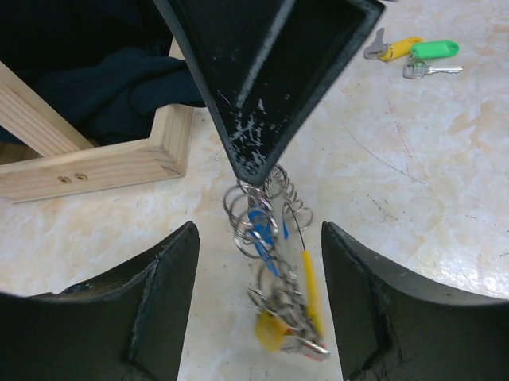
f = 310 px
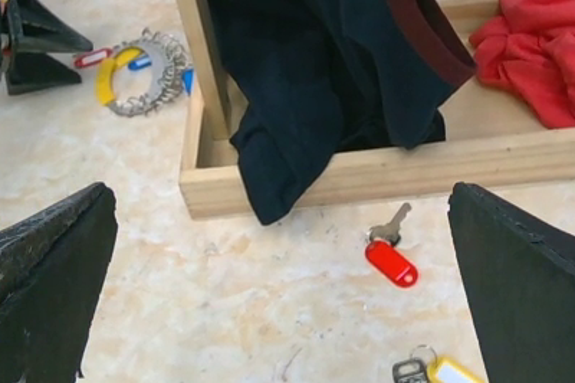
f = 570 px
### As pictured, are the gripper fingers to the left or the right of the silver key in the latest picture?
left

